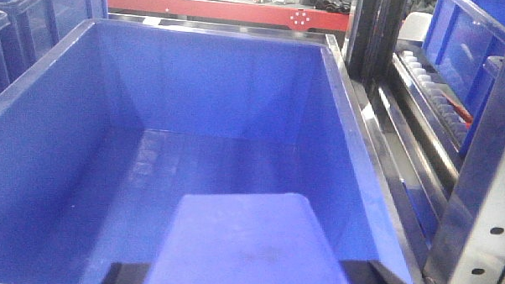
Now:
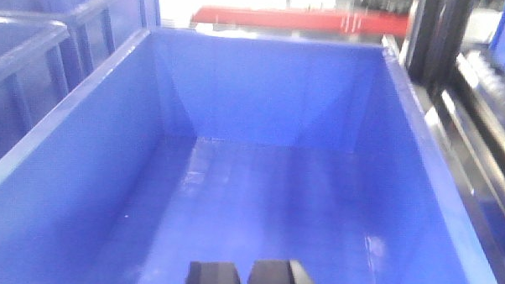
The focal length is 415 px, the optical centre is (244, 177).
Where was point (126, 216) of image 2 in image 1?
[72, 206]
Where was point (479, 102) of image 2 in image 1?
[412, 98]
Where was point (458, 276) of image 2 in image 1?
[372, 254]
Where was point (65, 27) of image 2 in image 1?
[4, 14]
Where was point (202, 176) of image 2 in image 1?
[150, 166]
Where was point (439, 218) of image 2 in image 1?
[360, 203]
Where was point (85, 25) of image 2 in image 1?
[26, 13]
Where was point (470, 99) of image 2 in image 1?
[404, 95]
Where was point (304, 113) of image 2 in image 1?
[250, 106]
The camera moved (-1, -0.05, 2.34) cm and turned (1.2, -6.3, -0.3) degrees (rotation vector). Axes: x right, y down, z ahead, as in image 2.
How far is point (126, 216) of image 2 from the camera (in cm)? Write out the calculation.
Same point in image 1: (72, 206)
Lens distortion: small
Without the rotation = (72, 206) rotated by (-1.2, 6.3, 0.3) degrees = (123, 213)
Parallax in x = 123 − 126 = -3 px, too small to triangulate
Depth by eye ≈ 51.3 cm
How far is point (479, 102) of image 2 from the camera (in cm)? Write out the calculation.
Same point in image 1: (412, 98)
Lens distortion: small
Without the rotation = (412, 98) rotated by (-1.2, 6.3, 0.3) degrees = (467, 104)
Parallax in x = 467 − 479 = -12 px
Pixels from centre = 467 − 244 = 223 px
Depth = (focal length × move right − pixels from centre × move ahead) ÷ parallax = (415 × (-1) − 223 × 2.34) ÷ (-12) = (-415 − 521.82) ÷ (-12) = -936.82 ÷ (-12) = 78.1 cm
